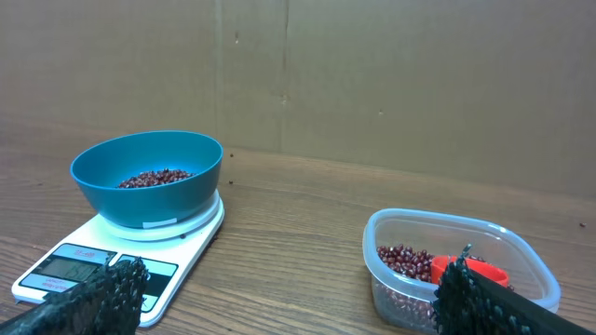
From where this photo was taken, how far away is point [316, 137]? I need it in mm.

619 mm

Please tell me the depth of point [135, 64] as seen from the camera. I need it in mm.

646 mm

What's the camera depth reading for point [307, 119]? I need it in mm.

609 mm

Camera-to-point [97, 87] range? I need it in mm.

688 mm

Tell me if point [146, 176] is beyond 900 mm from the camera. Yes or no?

No

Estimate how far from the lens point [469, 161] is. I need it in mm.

570 mm

